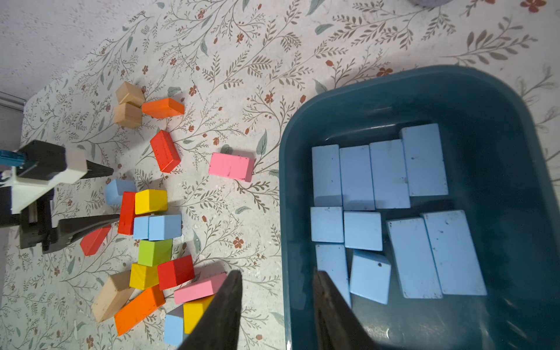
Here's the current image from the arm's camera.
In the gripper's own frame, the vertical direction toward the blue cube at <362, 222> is down.
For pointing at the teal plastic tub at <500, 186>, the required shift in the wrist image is up.
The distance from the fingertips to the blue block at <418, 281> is 142 mm.
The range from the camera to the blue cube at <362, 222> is 173 mm.
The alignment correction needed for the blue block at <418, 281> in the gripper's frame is 118 mm right and 63 mm down.
